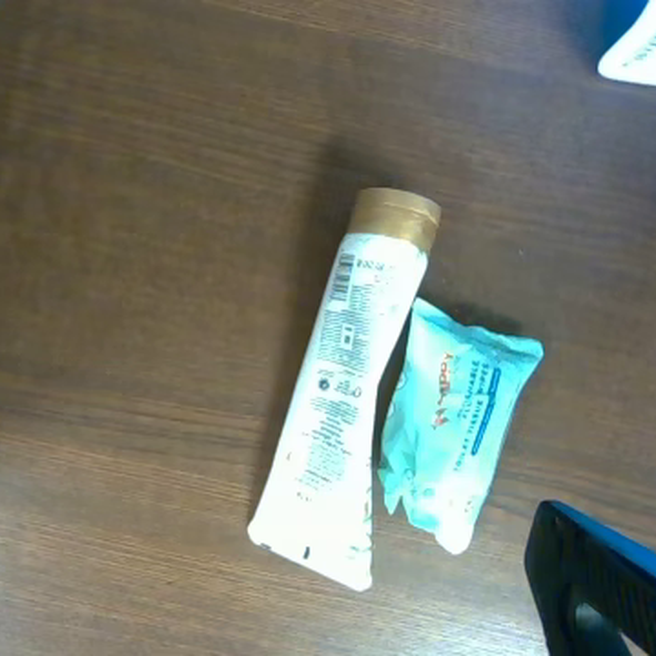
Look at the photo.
* **claw tip to the white tan-capped plastic tube at (314,512) distance:** 24.2 centimeters
